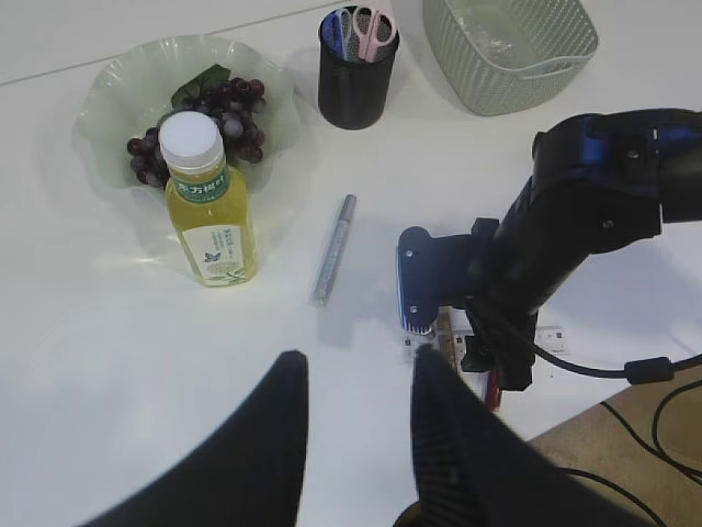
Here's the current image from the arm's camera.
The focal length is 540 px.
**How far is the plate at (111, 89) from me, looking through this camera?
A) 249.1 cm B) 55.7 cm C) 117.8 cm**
B)

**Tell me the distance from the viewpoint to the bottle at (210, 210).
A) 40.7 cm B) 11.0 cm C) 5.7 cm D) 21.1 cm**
A)

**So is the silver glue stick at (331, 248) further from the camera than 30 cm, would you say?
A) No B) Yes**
B)

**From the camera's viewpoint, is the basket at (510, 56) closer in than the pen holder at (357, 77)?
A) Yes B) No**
B)

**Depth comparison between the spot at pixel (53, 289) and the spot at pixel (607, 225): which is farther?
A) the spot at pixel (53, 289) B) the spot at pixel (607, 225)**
A)

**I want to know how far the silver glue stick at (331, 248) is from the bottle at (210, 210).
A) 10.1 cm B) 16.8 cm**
B)

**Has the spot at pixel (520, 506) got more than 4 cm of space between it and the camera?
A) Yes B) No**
A)

